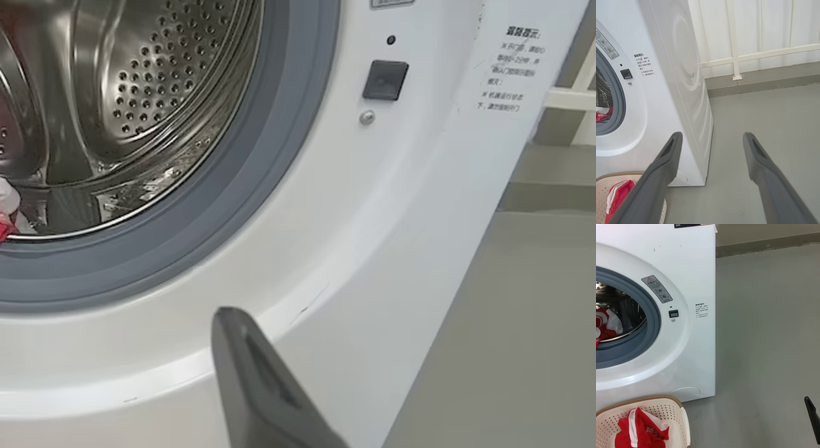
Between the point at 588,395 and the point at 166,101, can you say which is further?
the point at 588,395

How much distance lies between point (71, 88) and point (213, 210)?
129 mm

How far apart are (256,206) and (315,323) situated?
0.094 meters

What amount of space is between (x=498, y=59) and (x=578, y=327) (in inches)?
31.32

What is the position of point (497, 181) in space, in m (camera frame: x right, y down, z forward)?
(0.114, -0.025, 0.405)

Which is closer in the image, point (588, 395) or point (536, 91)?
point (536, 91)

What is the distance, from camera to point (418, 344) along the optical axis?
460 millimetres

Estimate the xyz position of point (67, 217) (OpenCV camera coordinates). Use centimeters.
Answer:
(-15.7, -0.4, 39.2)

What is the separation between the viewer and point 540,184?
1.369 meters

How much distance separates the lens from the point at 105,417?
0.398m

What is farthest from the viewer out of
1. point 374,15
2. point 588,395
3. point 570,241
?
point 570,241

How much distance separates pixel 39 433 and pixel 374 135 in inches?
11.58

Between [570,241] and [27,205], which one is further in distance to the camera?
[570,241]

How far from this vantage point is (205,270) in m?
0.386

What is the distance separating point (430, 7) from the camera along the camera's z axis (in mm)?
347

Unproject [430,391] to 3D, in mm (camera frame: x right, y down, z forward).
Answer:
(158, 213, 834)

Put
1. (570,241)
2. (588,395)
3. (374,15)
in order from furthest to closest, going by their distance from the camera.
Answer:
(570,241), (588,395), (374,15)

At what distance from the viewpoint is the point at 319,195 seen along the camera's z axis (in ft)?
1.259

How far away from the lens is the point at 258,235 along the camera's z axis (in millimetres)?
385

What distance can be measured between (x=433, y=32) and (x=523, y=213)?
1088mm

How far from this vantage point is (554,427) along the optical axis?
0.842m

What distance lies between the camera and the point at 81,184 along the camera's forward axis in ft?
1.288

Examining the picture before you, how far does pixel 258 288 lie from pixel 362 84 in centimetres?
14.2
